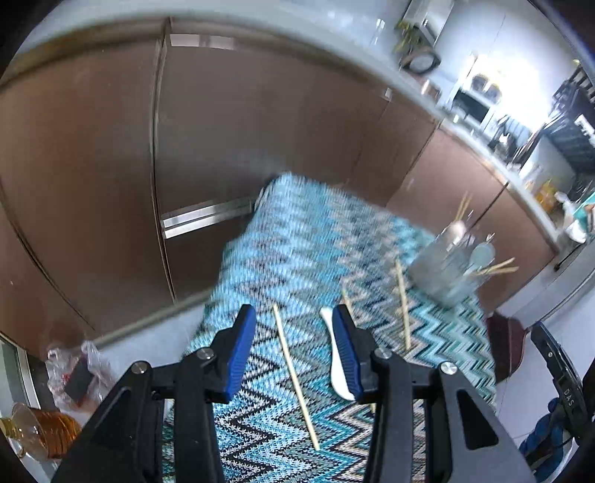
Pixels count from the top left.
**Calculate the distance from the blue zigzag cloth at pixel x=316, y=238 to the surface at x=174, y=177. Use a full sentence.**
The actual distance between the blue zigzag cloth at pixel x=316, y=238 and the surface at x=174, y=177 is close to 263 millimetres.

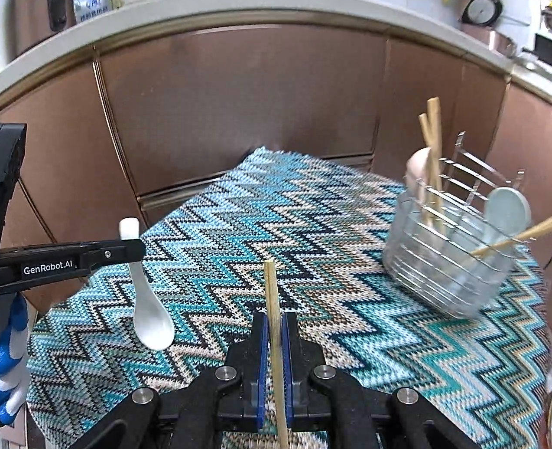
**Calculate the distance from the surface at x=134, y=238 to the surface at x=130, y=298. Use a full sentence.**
The actual distance between the surface at x=134, y=238 and the surface at x=130, y=298 is close to 125 millimetres.

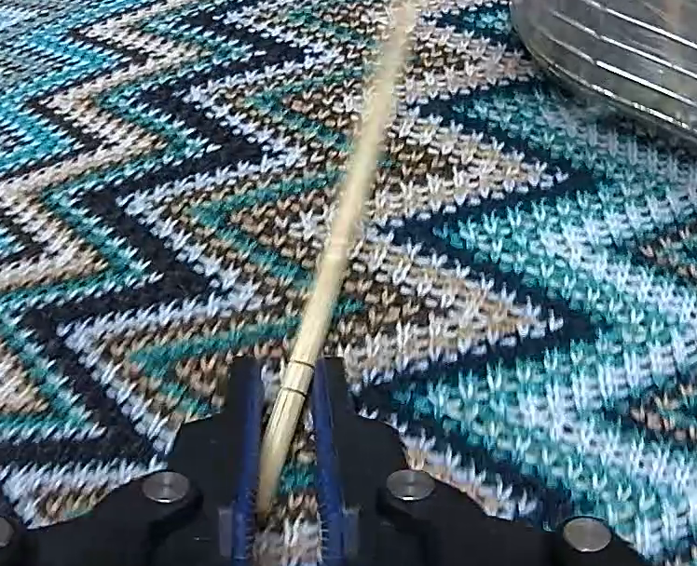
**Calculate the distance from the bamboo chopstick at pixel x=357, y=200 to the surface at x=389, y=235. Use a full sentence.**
The actual distance between the bamboo chopstick at pixel x=357, y=200 and the surface at x=389, y=235 is close to 12 millimetres.

